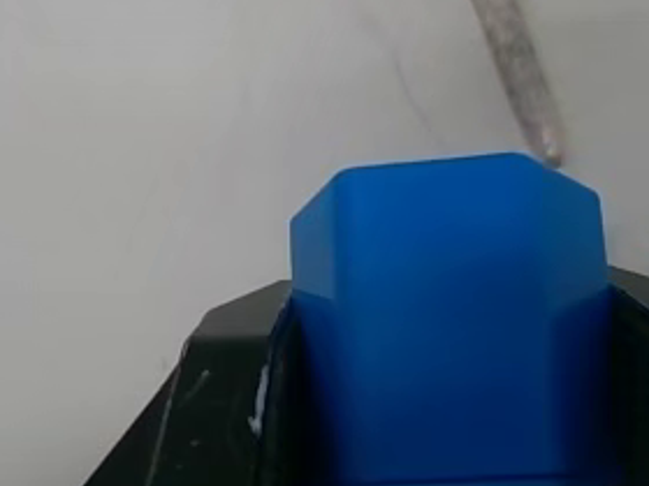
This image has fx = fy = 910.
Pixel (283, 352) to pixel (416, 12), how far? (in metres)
0.056 metres
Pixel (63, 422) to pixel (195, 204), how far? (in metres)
0.030 metres
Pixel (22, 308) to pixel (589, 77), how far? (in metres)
0.075 metres
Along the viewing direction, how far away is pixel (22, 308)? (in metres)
0.112 metres
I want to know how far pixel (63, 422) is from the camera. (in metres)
0.107 metres
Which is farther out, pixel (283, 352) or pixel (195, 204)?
pixel (195, 204)
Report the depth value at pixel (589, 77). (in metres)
0.110 metres
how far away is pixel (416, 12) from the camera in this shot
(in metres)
0.116 metres
